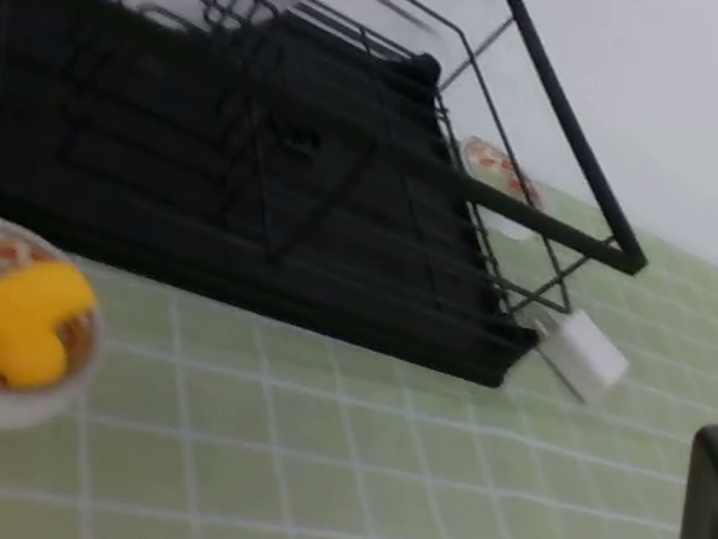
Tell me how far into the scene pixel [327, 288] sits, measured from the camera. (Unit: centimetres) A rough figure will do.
Approx. 56 centimeters.
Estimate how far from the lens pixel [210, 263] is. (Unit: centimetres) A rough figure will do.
Approx. 52 centimeters.
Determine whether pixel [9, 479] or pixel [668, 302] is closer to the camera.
Pixel [9, 479].
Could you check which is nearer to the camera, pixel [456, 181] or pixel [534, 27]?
Pixel [456, 181].
